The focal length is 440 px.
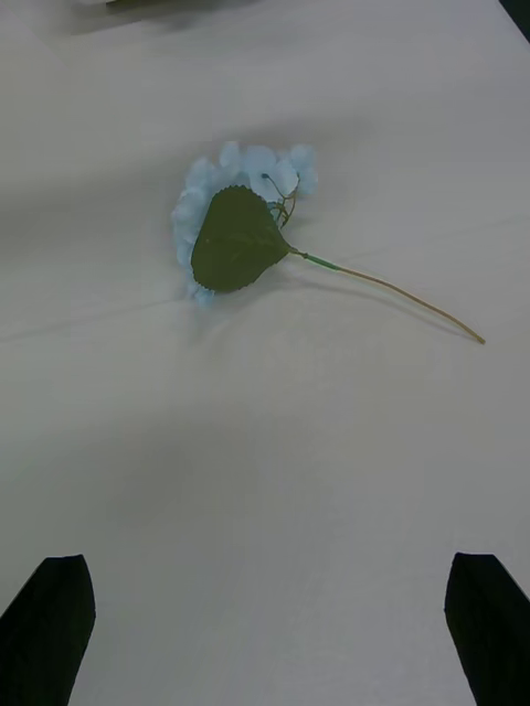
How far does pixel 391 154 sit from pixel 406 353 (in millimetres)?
229

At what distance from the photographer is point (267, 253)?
0.384m

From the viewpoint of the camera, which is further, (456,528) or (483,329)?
(483,329)

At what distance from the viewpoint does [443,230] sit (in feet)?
1.366

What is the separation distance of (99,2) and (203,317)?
1.582ft

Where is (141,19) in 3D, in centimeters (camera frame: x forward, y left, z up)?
(58.1, 15.9, 45.5)

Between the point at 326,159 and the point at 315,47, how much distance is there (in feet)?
0.610

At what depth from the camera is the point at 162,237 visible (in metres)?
0.439

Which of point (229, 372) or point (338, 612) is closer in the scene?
point (338, 612)

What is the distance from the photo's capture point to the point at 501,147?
0.450 metres

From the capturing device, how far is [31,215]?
1.522 feet

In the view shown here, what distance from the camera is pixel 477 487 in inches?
12.89

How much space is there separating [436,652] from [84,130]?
0.609 metres

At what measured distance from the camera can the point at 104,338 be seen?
0.400 meters

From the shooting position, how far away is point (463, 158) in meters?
0.448

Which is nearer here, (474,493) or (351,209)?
(474,493)

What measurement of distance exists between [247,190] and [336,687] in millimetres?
378

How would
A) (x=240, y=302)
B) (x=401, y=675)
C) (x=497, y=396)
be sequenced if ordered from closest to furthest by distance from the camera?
(x=401, y=675) → (x=497, y=396) → (x=240, y=302)

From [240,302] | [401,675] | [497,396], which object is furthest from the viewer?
[240,302]

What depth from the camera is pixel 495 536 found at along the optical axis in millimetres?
314

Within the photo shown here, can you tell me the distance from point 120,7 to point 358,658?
795 millimetres

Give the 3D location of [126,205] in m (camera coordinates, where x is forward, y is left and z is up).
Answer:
(0.458, 0.141, 0.158)

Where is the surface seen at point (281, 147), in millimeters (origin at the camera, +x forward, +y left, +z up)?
(473, -24, 227)
